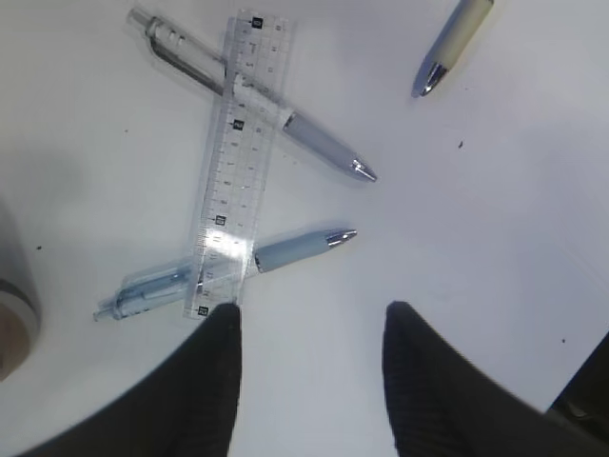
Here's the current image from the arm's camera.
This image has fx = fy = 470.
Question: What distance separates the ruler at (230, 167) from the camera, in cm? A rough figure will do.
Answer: 24 cm

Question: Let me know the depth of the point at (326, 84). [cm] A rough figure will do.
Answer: 25 cm

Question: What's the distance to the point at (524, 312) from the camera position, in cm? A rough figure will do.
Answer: 26 cm

